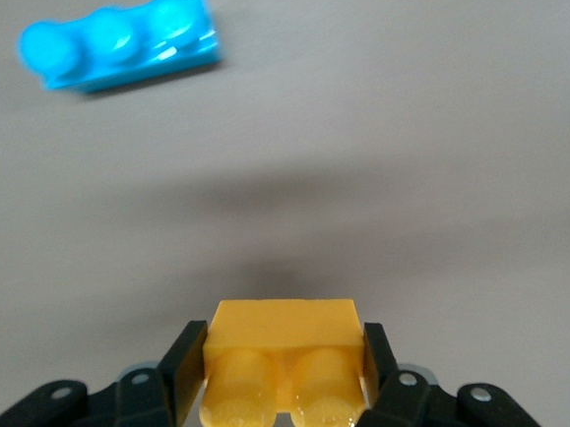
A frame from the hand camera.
**Question:** How long is the blue brick at pixel (119, 39) in reality?
**Answer:** 0.094 metres

**Question:** Give me the depth of the blue brick at pixel (119, 39).
**Answer:** 0.192 metres

